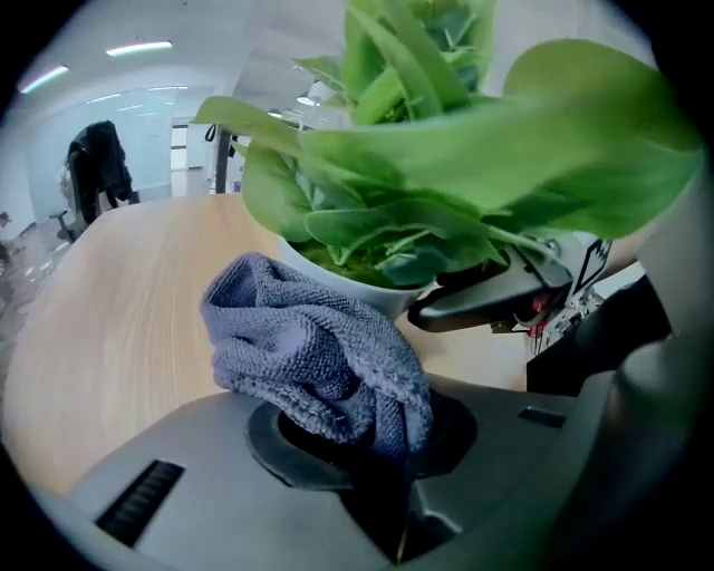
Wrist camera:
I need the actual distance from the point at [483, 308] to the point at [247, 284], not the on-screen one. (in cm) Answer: They're about 13.0 cm apart.
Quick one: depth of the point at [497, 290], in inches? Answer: 3.1 in.
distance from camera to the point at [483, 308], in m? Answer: It's roughly 0.080 m from the lens.
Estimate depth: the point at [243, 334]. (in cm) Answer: I'd say 6.6 cm.
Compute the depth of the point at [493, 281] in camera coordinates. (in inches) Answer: Close to 3.3 in.
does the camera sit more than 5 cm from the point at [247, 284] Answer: Yes
